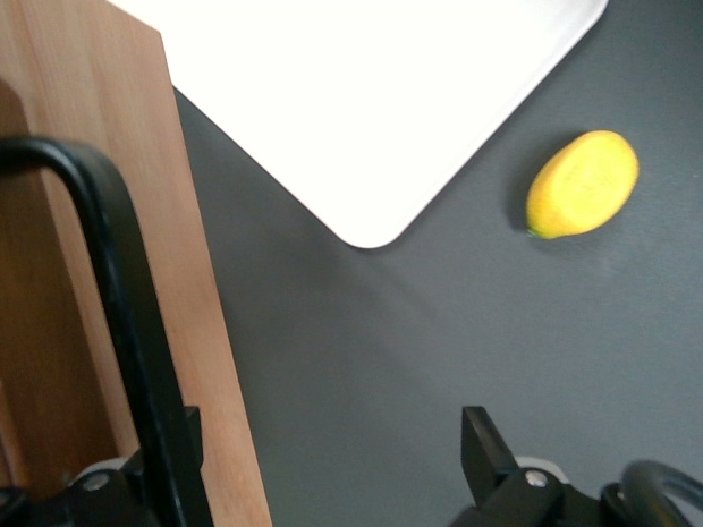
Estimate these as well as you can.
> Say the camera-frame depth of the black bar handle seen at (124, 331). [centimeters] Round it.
10
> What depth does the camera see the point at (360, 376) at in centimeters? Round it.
39
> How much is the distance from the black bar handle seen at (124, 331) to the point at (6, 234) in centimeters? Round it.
5
